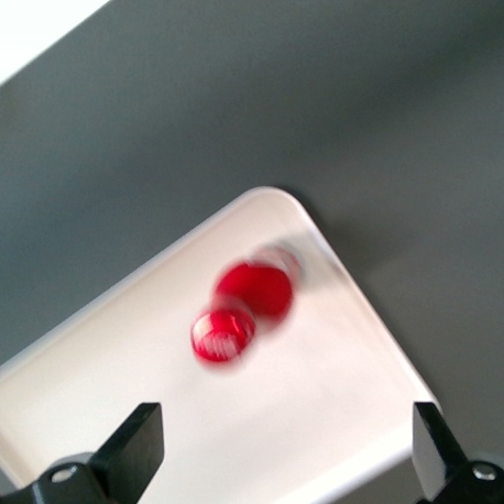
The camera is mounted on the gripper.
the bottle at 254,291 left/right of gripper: left
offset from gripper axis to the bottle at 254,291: left by 0.023 m, up by 0.025 m
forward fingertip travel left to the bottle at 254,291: 0.100 m
